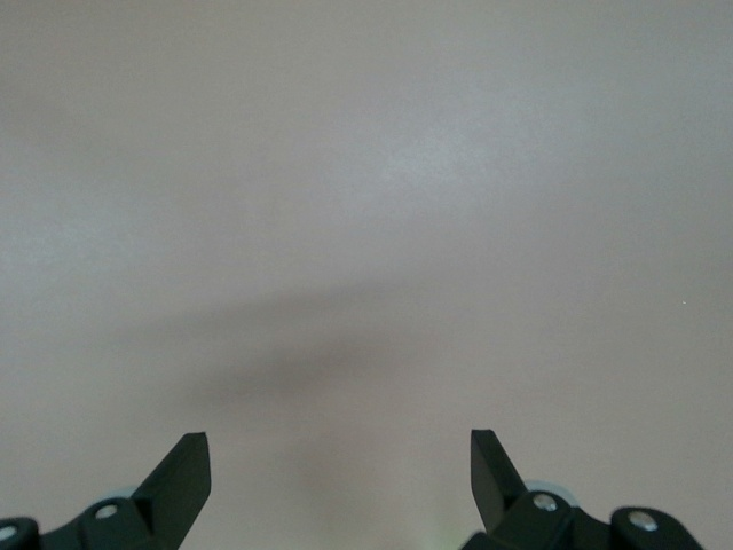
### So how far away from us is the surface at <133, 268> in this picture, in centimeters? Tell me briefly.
The range from the camera to the surface at <133, 268> is 62.0 cm.

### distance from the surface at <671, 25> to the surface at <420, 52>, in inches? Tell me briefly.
The surface at <420, 52> lies at a distance from the surface at <671, 25> of about 12.5 in.

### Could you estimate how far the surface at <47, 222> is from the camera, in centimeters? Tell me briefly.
Relative to the camera, the surface at <47, 222> sits at a depth of 61.5 cm.

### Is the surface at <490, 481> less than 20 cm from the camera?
yep

